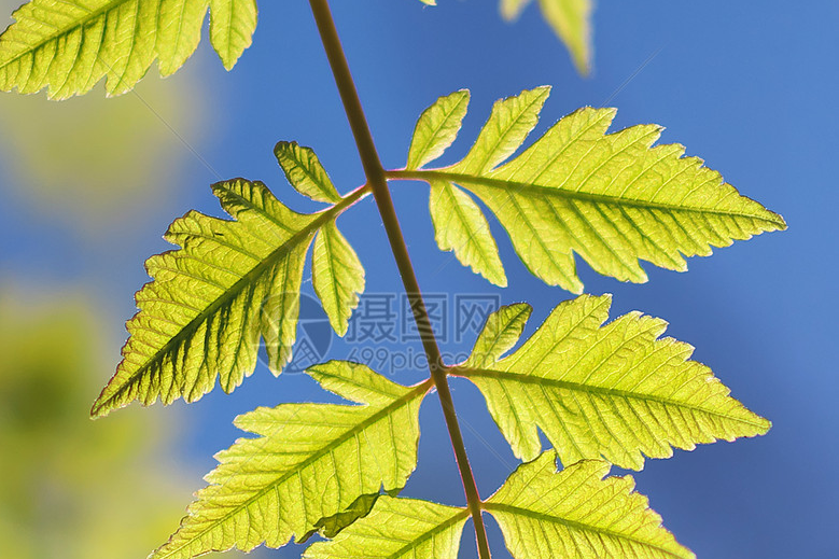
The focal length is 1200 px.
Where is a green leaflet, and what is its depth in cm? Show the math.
Location: (607, 200)
Edges: (403, 172), (783, 222)
Apparent size = √((783 - 403)² + (222 - 172)²) = 383 px
Real size ≈ 6.2 cm
Depth = focal length · real size / apparent size = 1200 · 6.2 / 383 = 19.4 cm
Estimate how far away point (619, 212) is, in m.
0.194
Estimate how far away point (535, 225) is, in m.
0.199
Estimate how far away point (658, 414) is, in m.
0.196
